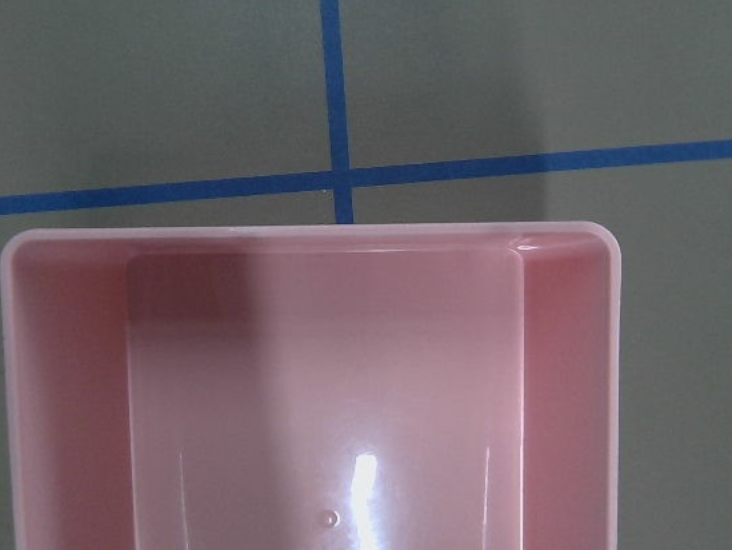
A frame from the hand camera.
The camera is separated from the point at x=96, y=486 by thirty-one centimetres.
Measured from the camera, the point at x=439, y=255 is thirty-four centimetres away.
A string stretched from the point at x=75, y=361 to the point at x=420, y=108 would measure twenty-two centimetres.
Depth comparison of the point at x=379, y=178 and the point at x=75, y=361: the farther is the point at x=379, y=178.
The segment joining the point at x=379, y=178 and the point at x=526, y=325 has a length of twelve centimetres.
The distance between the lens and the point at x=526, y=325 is thirty-five centimetres.
